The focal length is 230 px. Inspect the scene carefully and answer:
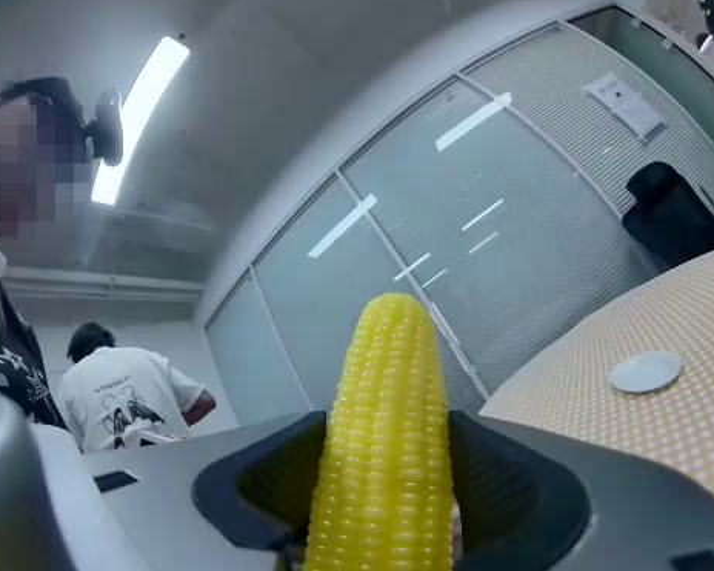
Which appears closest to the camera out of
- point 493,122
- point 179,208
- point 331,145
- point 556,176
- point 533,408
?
point 533,408

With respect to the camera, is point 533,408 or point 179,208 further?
point 179,208

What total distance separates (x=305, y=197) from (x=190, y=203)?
1.461 meters

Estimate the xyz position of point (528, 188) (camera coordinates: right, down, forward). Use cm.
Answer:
(85.9, -51.4, 96.6)

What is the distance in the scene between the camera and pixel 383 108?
145.8 cm

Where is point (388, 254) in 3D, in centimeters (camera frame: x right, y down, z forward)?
(18.0, -17.9, 133.2)

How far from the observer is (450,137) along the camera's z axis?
1200mm

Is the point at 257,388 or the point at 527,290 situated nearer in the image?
the point at 527,290

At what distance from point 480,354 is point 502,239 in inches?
23.32

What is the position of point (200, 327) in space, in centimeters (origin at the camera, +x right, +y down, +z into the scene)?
(-173.9, 43.5, 235.2)

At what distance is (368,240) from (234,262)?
1384mm

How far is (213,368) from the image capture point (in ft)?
7.121

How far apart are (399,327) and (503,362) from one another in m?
1.161

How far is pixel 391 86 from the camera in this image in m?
1.451

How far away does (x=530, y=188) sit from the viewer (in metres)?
0.962

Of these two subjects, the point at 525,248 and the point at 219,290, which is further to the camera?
the point at 219,290

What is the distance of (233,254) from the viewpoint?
6.922 ft

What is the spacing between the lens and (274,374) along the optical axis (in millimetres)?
1722

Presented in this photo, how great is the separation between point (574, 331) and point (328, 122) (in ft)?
6.948

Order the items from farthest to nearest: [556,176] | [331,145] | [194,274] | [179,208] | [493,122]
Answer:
[194,274] > [179,208] > [331,145] > [493,122] > [556,176]

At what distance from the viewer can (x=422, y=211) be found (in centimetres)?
125.2

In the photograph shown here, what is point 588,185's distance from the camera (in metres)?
0.800

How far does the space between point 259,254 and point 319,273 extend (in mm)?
672
